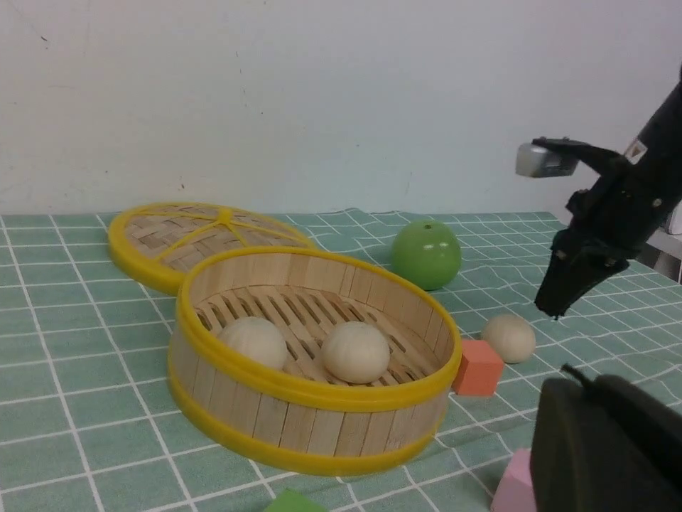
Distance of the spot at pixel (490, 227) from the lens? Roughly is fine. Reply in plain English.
The camera sees the spot at pixel (490, 227) at a depth of 1017 mm.
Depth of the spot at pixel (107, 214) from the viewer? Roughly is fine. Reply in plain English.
Measured from the camera, the spot at pixel (107, 214) is 717 mm away.
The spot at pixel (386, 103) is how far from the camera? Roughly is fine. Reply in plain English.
The range from the camera to the spot at pixel (386, 103) is 862 mm.
